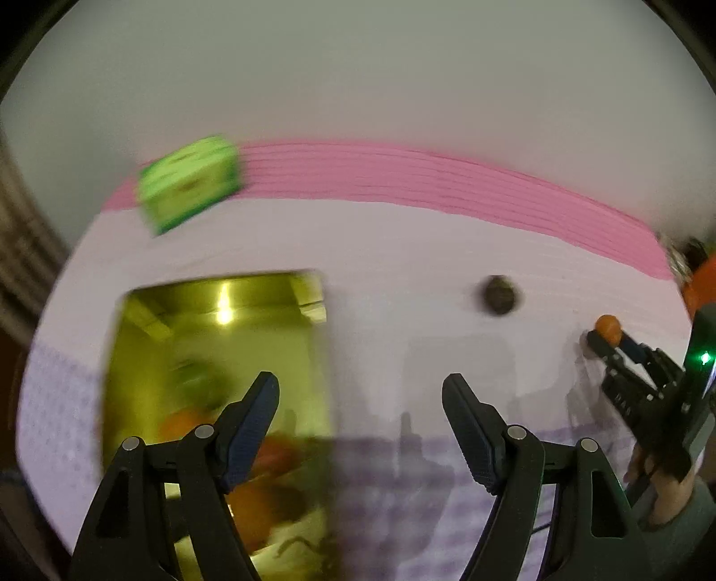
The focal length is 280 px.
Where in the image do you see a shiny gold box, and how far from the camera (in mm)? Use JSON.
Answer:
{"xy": [215, 358], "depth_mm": 200}

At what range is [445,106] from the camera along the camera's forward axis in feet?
1.007

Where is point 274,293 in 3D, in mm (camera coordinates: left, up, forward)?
(66, 7, 206)

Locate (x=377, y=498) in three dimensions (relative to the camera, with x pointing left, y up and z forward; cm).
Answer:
(-1.3, -13.6, 15.6)

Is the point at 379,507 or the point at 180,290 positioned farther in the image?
the point at 180,290

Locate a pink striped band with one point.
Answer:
(425, 183)

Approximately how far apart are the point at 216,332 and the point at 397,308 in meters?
0.157

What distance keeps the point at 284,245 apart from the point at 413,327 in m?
0.148

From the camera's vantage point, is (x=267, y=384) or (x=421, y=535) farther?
(x=421, y=535)

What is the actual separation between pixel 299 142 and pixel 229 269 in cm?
25.2

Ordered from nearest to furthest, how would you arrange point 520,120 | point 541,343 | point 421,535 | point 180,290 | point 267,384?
point 267,384 < point 421,535 < point 180,290 < point 541,343 < point 520,120

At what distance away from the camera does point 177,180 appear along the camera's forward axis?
0.776 feet

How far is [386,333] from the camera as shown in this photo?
22.3 centimetres

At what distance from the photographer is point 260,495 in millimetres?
126

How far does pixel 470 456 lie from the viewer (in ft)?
0.251

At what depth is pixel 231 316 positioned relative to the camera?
219mm

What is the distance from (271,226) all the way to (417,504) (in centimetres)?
29.0

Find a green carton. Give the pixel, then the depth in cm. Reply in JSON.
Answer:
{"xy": [190, 183], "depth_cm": 25.1}

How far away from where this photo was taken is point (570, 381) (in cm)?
20.4

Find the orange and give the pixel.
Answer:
[607, 329]

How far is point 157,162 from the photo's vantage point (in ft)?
0.818
